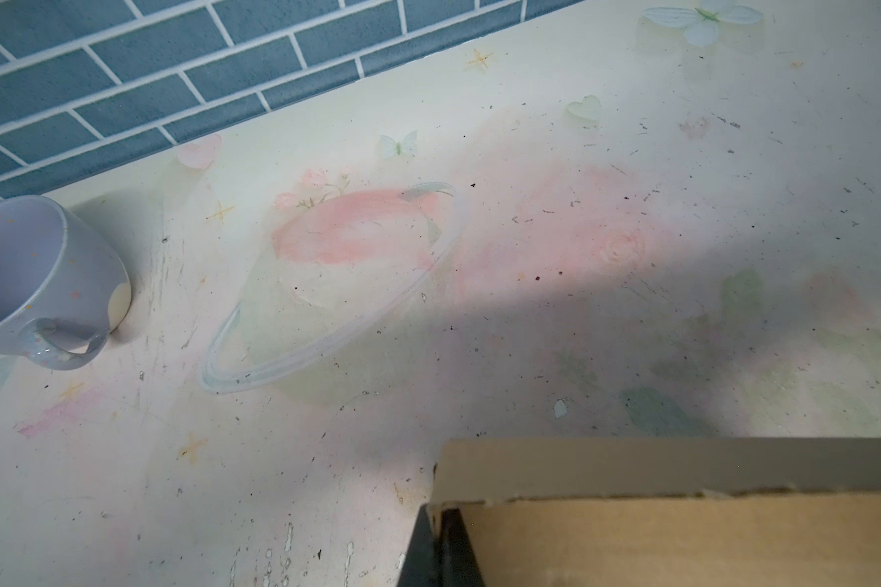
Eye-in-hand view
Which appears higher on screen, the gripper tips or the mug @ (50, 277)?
The mug @ (50, 277)
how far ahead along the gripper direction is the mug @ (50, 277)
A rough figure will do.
About 17 centimeters
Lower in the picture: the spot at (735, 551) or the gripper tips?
The spot at (735, 551)
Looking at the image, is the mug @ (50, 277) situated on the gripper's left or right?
Left
